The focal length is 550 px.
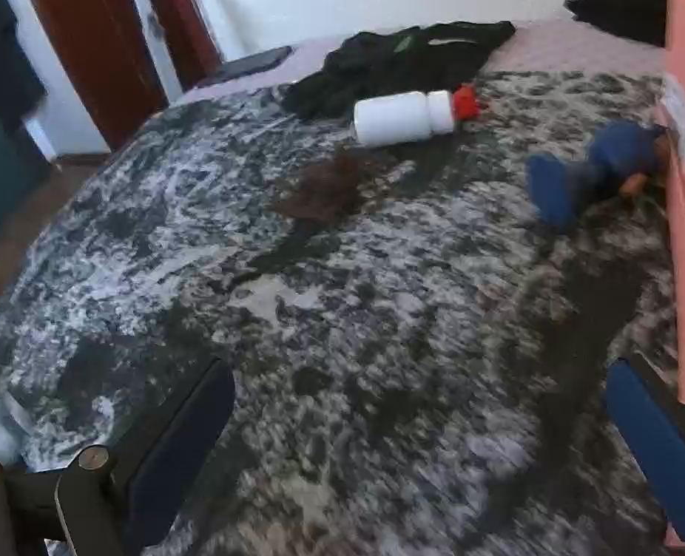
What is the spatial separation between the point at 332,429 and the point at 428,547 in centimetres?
8.3

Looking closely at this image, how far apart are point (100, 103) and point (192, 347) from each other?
5.205 feet

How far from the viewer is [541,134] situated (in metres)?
0.363

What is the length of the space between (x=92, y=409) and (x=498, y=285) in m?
0.298

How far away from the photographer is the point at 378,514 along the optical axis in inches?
8.89

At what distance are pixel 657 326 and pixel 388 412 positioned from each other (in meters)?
0.150

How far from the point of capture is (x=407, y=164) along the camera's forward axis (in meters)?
0.391

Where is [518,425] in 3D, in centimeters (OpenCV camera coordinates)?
(8.3, 7.3, 23.0)

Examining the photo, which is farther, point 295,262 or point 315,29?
point 315,29

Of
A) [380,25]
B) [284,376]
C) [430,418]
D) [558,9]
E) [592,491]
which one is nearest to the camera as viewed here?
[592,491]

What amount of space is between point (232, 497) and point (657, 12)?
2.001 ft

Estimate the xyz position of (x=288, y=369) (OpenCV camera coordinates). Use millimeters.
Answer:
(-33, 54, 301)

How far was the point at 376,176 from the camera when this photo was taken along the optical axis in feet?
1.293

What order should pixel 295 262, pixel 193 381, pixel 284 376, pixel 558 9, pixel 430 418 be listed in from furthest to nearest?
pixel 558 9 > pixel 295 262 > pixel 284 376 > pixel 430 418 > pixel 193 381

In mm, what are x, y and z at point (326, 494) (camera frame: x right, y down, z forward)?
(-11, 109, 242)

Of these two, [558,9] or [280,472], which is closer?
[280,472]

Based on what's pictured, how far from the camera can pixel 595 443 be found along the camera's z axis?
0.685 feet

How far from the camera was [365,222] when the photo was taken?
1.188 feet

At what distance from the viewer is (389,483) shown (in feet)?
0.770

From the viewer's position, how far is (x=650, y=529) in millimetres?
173

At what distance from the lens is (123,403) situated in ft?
1.078

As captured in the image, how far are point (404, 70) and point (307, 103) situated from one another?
109mm

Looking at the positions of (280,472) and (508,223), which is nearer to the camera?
(280,472)
